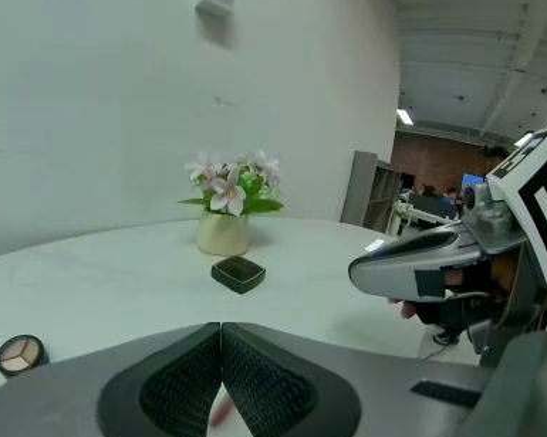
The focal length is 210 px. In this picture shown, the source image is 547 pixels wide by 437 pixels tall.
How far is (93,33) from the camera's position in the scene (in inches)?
8.97

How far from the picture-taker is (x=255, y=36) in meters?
0.505

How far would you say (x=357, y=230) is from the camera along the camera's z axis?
0.692 m

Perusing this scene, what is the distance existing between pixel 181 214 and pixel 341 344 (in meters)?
0.444

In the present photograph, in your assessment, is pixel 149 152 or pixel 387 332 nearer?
pixel 387 332

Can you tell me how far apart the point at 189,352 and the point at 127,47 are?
0.509 meters

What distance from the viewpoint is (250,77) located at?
540 mm

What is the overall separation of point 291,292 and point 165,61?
511mm

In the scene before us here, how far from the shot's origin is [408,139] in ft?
16.337

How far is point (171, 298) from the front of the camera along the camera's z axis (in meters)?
0.239

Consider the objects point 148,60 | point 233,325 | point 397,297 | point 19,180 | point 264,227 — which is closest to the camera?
point 233,325

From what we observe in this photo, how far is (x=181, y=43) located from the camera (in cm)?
36.6

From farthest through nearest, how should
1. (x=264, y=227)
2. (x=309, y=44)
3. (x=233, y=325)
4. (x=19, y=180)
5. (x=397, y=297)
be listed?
(x=309, y=44)
(x=264, y=227)
(x=19, y=180)
(x=397, y=297)
(x=233, y=325)

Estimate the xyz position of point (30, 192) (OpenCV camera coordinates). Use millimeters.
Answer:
(-427, -51, 228)

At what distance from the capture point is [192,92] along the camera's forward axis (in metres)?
0.428

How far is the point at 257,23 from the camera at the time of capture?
498mm

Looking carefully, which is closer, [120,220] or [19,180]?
[19,180]

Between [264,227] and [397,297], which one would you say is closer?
[397,297]

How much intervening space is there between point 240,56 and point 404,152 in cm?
583.7

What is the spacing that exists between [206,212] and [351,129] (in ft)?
3.408

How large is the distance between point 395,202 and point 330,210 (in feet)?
3.372

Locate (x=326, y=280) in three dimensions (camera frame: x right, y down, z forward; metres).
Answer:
(0.091, 0.103, 0.366)

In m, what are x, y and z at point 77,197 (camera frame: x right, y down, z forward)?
(-0.373, -0.042, 0.303)
